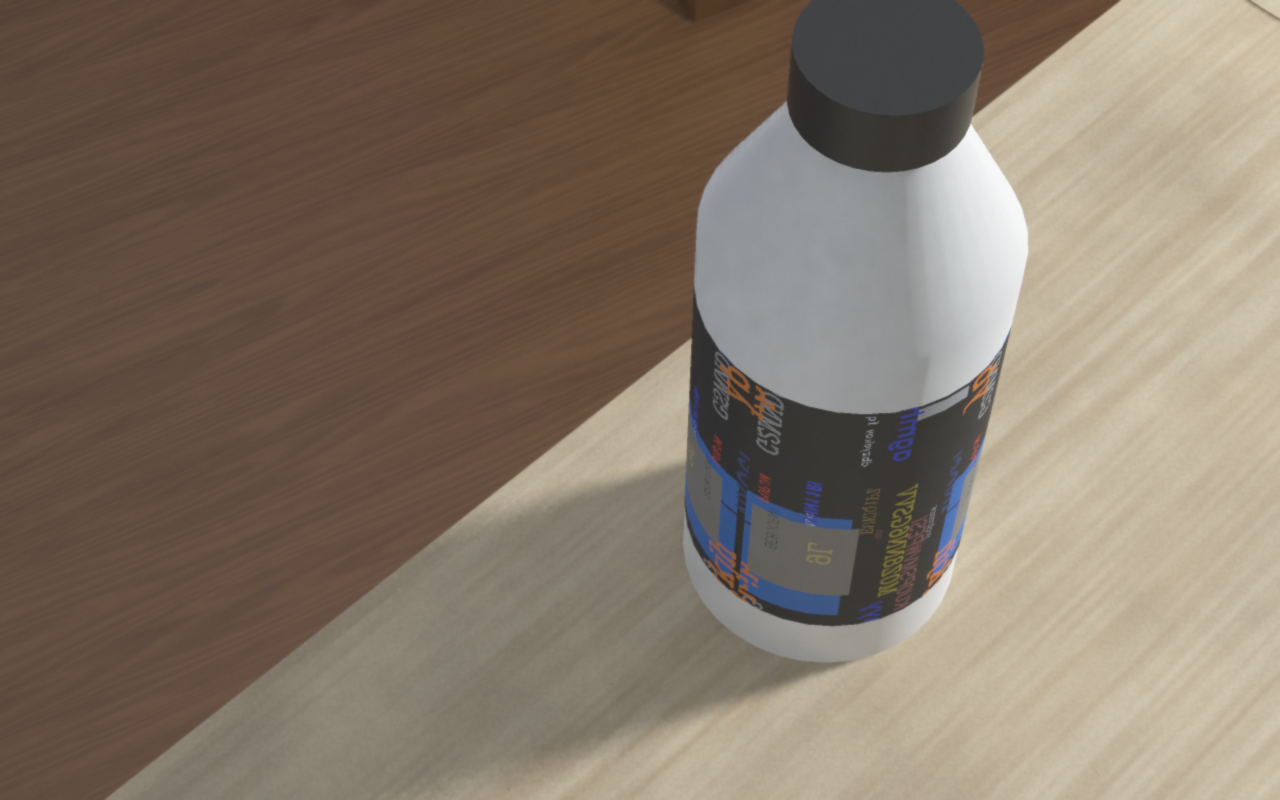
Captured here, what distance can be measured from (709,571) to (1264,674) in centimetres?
11.5

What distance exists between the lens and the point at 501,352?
2.034 meters

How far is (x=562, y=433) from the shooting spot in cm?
198.1

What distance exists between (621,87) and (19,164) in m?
0.610

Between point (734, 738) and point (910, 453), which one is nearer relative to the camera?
point (910, 453)

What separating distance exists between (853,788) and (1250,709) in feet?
0.272

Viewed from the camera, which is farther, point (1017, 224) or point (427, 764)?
point (427, 764)

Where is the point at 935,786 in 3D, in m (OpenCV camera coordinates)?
(0.058, 0.076, 0.426)

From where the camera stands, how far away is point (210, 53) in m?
2.258

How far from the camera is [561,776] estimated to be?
0.427m

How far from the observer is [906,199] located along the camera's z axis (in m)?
0.347

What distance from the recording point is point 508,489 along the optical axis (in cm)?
46.6

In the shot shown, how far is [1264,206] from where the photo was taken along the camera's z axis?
514 mm

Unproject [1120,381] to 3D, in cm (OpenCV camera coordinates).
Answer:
(10.7, -0.4, 48.4)

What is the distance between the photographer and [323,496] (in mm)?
1939

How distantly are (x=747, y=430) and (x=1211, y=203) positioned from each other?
0.180 meters

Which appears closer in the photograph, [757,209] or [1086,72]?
[757,209]
